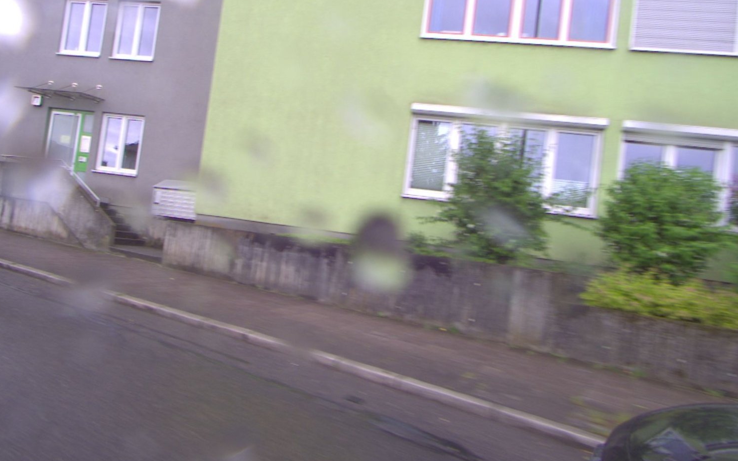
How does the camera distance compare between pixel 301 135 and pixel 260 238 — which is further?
pixel 301 135

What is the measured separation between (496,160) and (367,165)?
293cm

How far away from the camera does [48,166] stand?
13879mm

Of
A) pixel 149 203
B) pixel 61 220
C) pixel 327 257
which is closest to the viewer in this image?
pixel 327 257

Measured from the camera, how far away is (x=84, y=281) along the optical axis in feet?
24.1

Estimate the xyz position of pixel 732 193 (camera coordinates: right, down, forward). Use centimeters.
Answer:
(582, -58, 833)

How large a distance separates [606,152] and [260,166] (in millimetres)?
6908

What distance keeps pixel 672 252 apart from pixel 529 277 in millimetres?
2027

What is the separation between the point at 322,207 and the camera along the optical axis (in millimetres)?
10237

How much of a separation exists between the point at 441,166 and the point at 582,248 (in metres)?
3.08

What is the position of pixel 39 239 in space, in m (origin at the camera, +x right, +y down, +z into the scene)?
(-8.55, 0.22, 12.16)

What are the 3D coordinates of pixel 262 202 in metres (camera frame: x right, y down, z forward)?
(-2.29, -0.58, 10.34)

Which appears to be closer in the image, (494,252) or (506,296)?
(506,296)

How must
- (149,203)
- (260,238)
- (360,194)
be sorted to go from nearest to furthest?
(260,238) → (360,194) → (149,203)

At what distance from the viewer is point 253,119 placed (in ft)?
34.4

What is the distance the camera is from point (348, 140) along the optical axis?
33.6 ft

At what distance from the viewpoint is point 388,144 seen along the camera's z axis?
33.3 feet

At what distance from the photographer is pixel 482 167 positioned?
8.12m

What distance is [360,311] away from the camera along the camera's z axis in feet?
27.5

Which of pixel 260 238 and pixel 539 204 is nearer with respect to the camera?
pixel 539 204

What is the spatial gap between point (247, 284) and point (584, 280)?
588 cm

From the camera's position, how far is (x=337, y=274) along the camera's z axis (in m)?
8.71

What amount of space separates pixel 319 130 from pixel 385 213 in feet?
7.21
